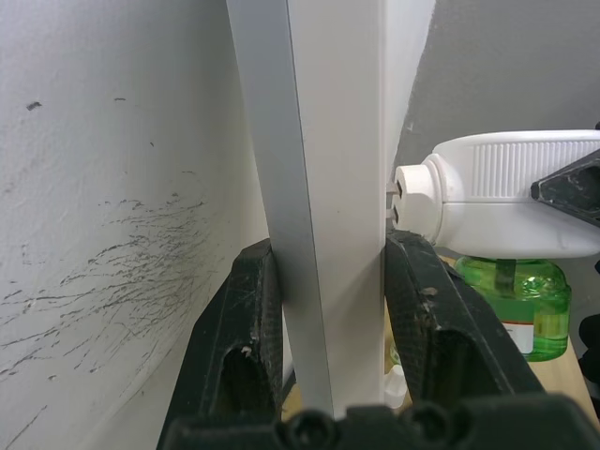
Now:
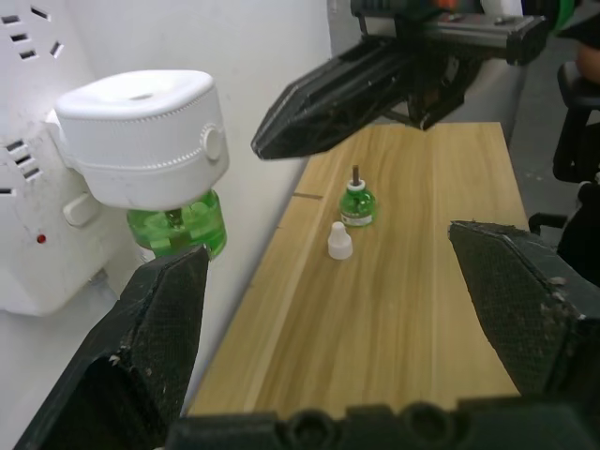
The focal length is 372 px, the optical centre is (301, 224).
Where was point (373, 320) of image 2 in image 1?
out of view
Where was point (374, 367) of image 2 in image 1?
out of view
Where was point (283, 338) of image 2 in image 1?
out of view
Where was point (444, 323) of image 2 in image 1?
out of view
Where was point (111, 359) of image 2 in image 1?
on the gripper
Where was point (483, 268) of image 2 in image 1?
on the gripper
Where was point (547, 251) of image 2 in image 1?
on the gripper
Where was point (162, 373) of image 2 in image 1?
on the gripper
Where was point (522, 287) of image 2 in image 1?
on the gripper
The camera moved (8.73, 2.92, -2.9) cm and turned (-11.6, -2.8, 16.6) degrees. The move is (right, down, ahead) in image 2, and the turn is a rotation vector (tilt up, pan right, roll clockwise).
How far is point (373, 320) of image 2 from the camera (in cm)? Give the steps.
In image 1: out of view, so can't triangulate
Depth ≈ 35.5 cm
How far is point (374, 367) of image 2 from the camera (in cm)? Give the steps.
In image 1: out of view, so can't triangulate
Depth ≈ 31.9 cm
